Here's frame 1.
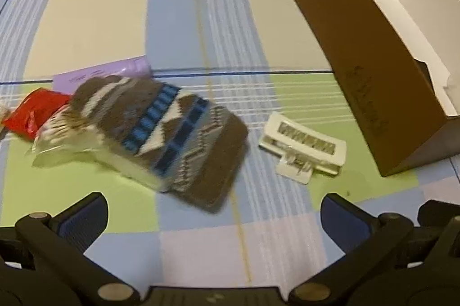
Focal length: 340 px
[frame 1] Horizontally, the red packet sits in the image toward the left.
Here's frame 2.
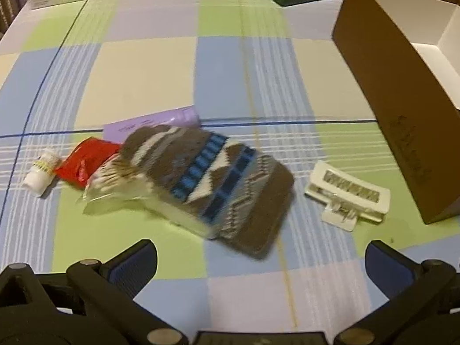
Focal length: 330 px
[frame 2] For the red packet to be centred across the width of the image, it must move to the right.
